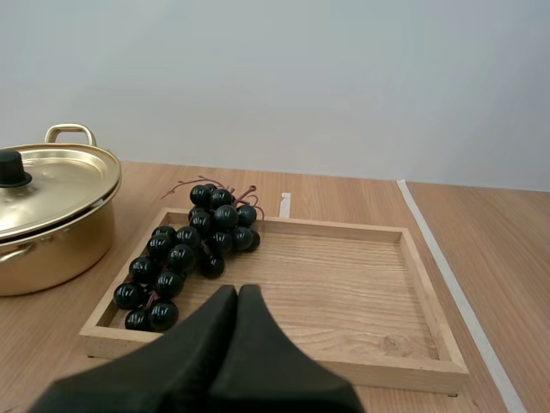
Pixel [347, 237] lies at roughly 347 mm from the camera.
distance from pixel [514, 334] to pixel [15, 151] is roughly 442 mm
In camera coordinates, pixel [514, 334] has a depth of 269 mm.
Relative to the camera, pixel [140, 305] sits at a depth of 241 mm.
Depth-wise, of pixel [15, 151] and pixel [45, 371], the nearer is pixel [45, 371].
